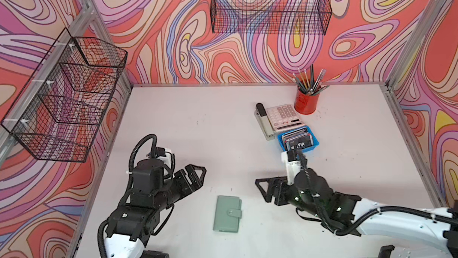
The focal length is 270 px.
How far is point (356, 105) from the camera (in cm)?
117.5
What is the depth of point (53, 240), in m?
0.778
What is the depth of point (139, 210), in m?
0.552
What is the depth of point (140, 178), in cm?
57.4
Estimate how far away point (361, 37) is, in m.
1.116
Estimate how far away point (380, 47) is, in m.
1.147
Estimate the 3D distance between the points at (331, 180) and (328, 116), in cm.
28.6
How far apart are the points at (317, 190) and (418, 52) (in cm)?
83.5
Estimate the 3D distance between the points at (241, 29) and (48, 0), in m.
0.619
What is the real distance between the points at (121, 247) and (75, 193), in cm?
51.6
